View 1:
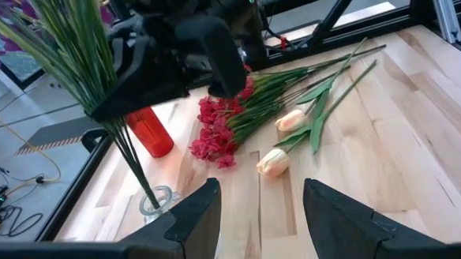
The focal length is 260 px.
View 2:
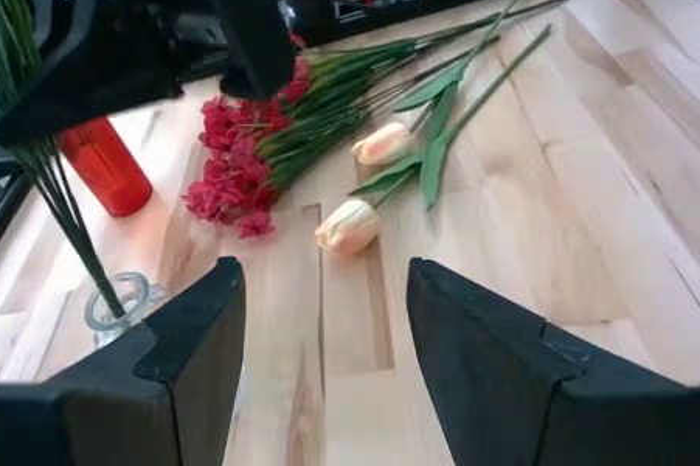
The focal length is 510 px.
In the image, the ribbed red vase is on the left.
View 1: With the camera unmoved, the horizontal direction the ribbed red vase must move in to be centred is right.
